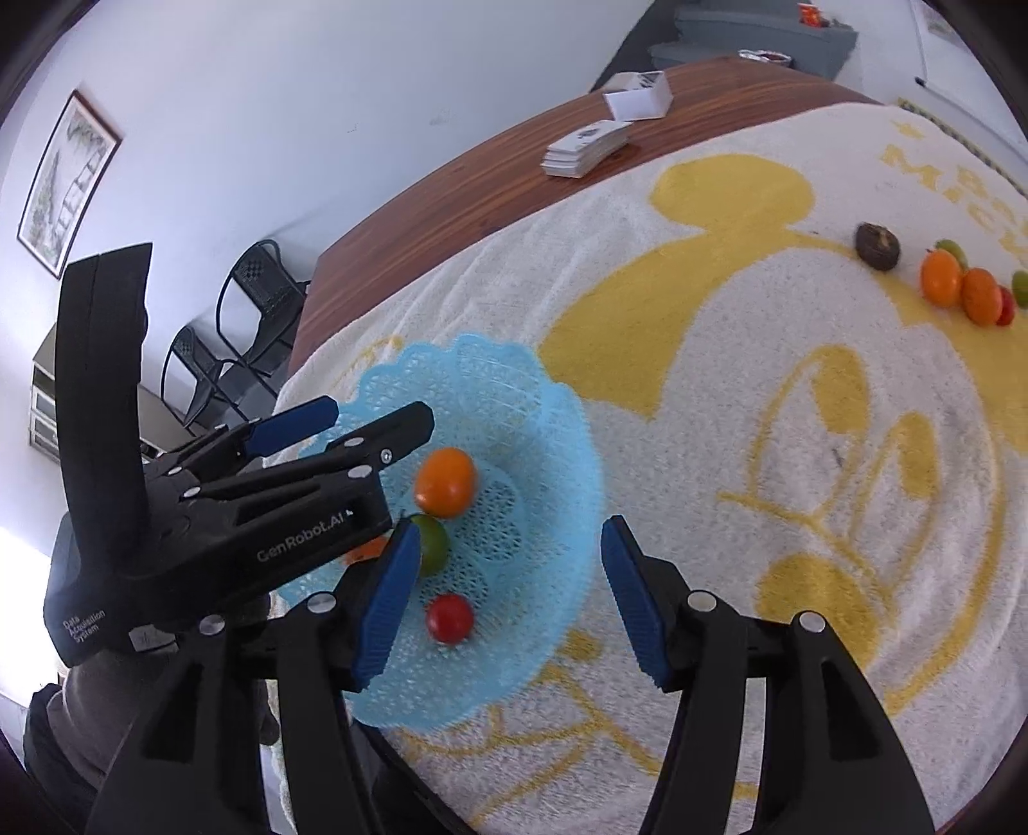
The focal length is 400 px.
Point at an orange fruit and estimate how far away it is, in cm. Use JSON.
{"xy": [448, 476], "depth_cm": 21.4}
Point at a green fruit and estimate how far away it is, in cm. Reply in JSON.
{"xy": [434, 534], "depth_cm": 20.2}
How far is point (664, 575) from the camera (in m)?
0.085
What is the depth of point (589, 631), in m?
0.169
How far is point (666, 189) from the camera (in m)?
0.292
